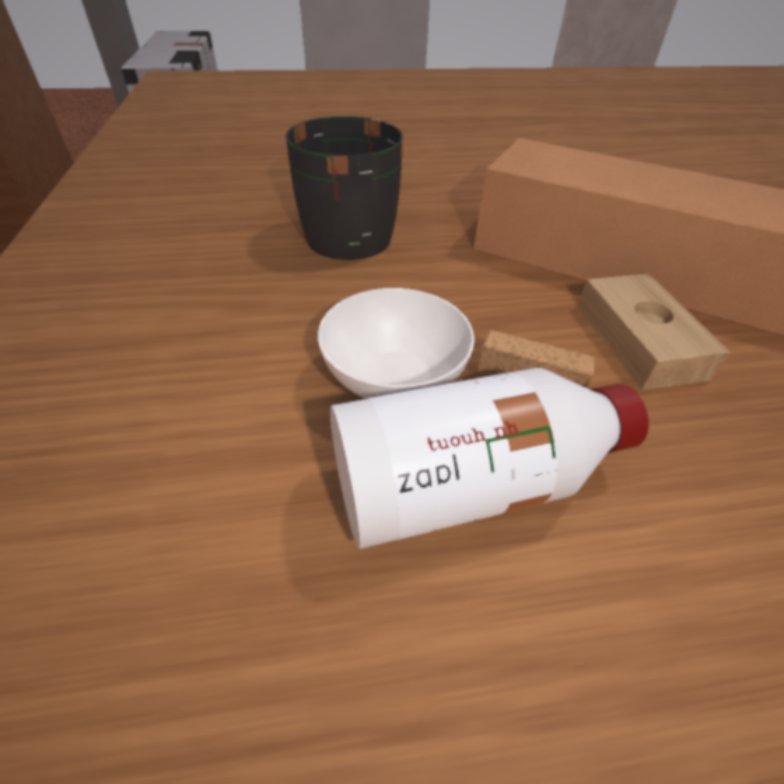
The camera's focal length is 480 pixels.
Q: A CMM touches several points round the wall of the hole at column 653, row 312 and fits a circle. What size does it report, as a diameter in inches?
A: ~0.9 inches.
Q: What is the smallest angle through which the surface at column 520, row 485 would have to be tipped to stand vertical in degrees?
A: ~18°.
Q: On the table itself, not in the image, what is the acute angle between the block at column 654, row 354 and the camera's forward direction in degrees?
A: ~13°.
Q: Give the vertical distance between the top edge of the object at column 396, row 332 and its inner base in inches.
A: ~1.2 inches.
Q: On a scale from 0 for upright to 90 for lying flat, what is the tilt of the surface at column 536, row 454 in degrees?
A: ~41°.
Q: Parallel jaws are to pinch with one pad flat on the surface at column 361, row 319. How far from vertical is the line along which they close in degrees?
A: ~61°.
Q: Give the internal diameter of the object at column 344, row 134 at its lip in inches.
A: ~3.1 inches.
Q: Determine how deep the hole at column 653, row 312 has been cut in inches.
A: ~0.3 inches.
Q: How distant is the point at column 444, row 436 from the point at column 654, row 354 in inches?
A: ~6.1 inches.
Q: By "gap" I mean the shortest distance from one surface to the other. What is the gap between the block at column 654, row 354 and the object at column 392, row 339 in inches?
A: ~3.8 inches.
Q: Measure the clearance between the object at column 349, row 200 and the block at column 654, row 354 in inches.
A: ~5.7 inches.
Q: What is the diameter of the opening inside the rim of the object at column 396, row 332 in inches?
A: ~3.1 inches.
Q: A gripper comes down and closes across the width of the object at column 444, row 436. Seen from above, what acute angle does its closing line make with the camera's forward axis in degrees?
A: ~16°.
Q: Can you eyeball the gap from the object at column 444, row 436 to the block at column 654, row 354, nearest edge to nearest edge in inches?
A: ~2.0 inches.
